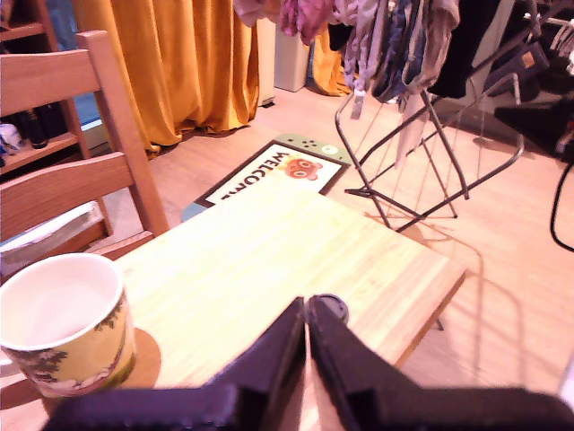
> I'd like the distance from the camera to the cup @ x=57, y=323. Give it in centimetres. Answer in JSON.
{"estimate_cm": 30}
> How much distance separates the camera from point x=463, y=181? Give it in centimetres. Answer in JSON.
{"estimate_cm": 98}
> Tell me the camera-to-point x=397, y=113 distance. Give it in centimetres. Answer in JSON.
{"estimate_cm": 237}
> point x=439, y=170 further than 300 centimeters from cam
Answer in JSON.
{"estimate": false}
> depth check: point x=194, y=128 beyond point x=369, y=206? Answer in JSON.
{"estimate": true}
